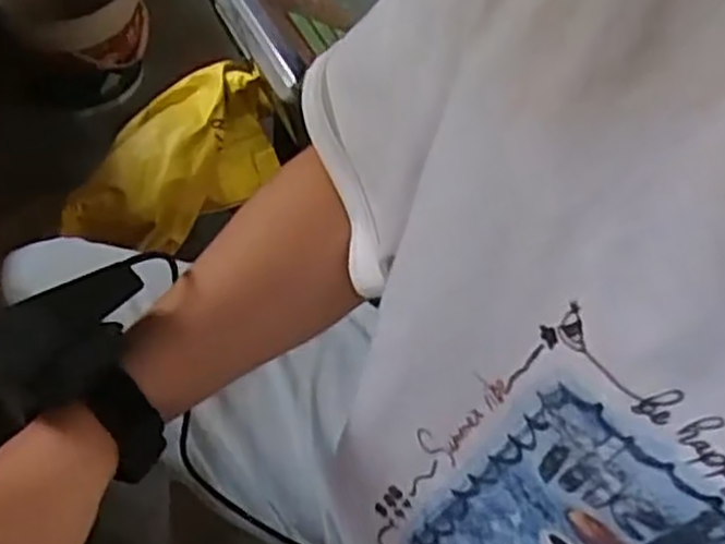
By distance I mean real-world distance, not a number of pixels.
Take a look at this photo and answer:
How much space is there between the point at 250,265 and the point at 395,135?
89 mm

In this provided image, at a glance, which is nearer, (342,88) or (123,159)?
(342,88)

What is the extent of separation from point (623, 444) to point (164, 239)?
58.8 cm

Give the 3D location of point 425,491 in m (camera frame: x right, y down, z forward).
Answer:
(0.024, 0.095, 0.368)

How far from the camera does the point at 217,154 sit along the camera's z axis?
2.584ft

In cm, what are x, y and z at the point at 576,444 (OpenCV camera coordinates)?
(6.4, 5.4, 27.7)

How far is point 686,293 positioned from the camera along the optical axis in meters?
0.232

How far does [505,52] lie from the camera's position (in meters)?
0.242

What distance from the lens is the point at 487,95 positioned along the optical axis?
25.3 cm

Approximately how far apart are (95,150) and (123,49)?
0.505 feet

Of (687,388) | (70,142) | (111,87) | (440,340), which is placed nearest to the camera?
(687,388)

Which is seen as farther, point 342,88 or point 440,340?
point 342,88

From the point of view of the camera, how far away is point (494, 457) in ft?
1.080

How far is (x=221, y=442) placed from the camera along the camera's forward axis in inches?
19.30

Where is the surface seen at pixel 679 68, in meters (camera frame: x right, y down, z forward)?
(0.074, -0.050, 0.215)

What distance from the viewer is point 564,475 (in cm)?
29.2

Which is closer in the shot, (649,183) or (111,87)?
(649,183)

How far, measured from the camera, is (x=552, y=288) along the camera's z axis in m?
0.259

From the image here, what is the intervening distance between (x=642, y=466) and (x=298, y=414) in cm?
24.9

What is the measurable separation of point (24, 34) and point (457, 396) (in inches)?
34.42

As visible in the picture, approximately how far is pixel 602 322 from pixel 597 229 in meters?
0.027

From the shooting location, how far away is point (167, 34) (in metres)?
1.275

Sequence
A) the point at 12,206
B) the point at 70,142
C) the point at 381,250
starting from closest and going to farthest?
the point at 381,250 < the point at 12,206 < the point at 70,142
